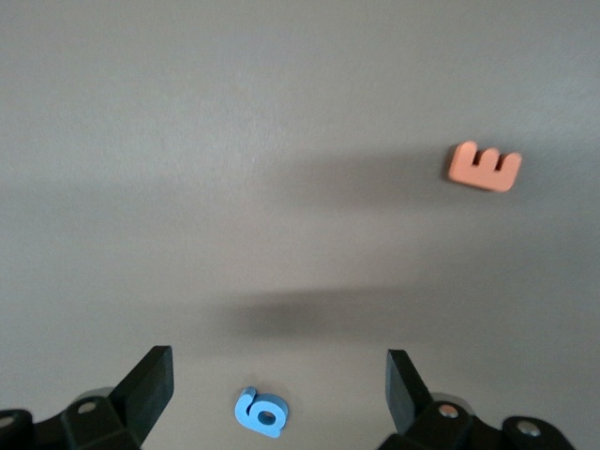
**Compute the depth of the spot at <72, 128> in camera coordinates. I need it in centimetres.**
Maybe 20.9 centimetres.

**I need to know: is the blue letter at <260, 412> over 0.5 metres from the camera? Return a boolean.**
false

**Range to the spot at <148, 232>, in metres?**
0.218 metres from the camera.

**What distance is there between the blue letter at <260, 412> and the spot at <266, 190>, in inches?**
They're about 5.6 inches apart.

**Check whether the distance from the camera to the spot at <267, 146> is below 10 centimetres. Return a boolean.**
false

